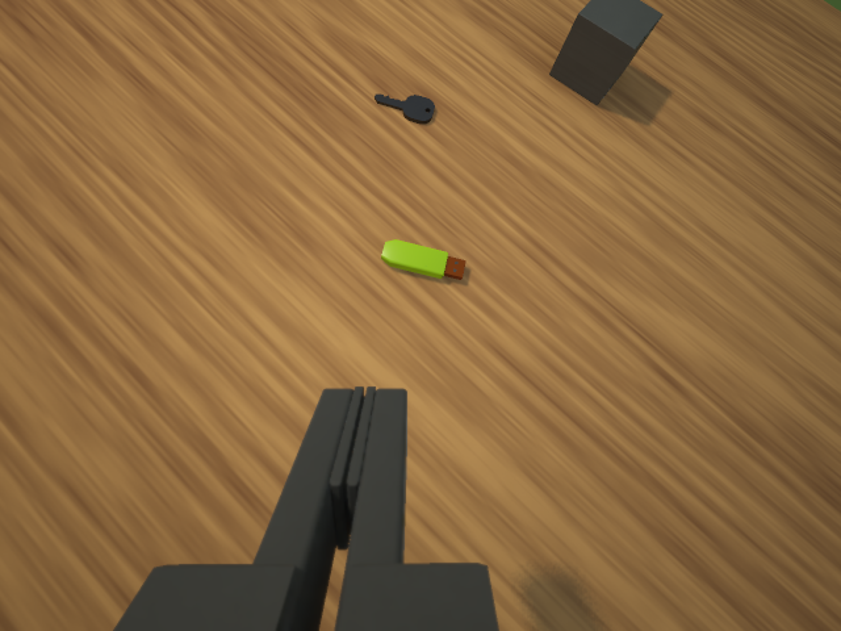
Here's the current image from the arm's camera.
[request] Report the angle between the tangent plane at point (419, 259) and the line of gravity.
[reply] 89°
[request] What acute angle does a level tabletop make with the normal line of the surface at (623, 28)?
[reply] 90°
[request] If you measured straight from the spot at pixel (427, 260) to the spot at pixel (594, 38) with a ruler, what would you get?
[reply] 198mm
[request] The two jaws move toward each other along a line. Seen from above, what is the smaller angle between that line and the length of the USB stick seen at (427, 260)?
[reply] 12°
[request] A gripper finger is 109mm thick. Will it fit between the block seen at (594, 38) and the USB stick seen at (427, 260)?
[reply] Yes
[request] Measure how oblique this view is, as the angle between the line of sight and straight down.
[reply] 18°
